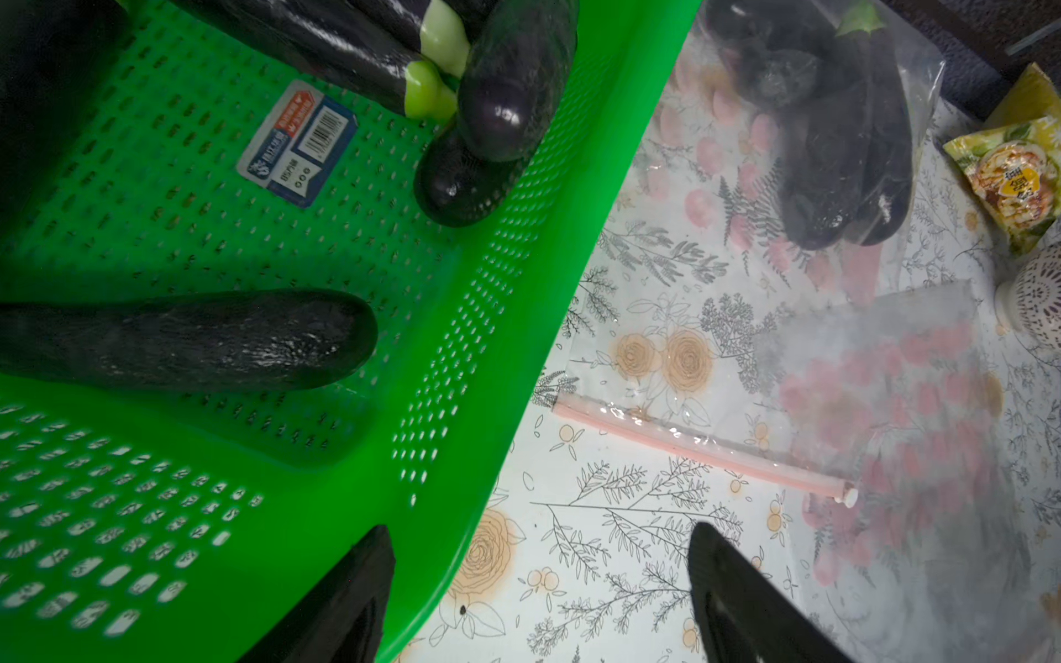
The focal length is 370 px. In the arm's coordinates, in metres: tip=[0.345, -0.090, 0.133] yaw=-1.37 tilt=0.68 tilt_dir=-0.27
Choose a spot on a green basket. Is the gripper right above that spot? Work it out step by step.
Green basket: pixel (182, 509)
Where the gripper would land: (465, 456)
Error right in the picture ≈ -0.106 m
Error up in the picture ≈ -0.004 m
Picture right, in the arm's axes = (cos(yaw), sin(yaw)) = (cos(-1.37), sin(-1.37)) = (0.199, -0.980)
Picture up, in the arm's axes = (-sin(yaw), cos(yaw)) = (0.980, 0.199)
Move = error right × picture right + error up × picture up = -0.106 × (0.199, -0.980) + (-0.004) × (0.980, 0.199) = (-0.025, 0.103) m
New position = tip + move = (0.345, -0.090) + (-0.025, 0.103) = (0.320, 0.013) m
Length of the move = √((-0.025)² + 0.103²) = 0.106 m
Lined up (within 0.02 m)? 0.106 ≥ 0.02, so no
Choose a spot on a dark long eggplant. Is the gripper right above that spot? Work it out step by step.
Dark long eggplant: pixel (425, 24)
Where the gripper would land: (465, 456)
Error right in the picture ≈ -0.028 m
Error up in the picture ≈ 0.192 m
Picture right, in the arm's axes = (cos(yaw), sin(yaw)) = (cos(-1.37), sin(-1.37)) = (0.199, -0.980)
Picture up, in the arm's axes = (-sin(yaw), cos(yaw)) = (0.980, 0.199)
Move = error right × picture right + error up × picture up = -0.028 × (0.199, -0.980) + 0.192 × (0.980, 0.199) = (0.183, 0.066) m
New position = tip + move = (0.345, -0.090) + (0.183, 0.066) = (0.528, -0.024) m
Length of the move = √(0.183² + 0.066²) = 0.195 m
Lined up (within 0.02 m)? 0.195 ≥ 0.02, so no
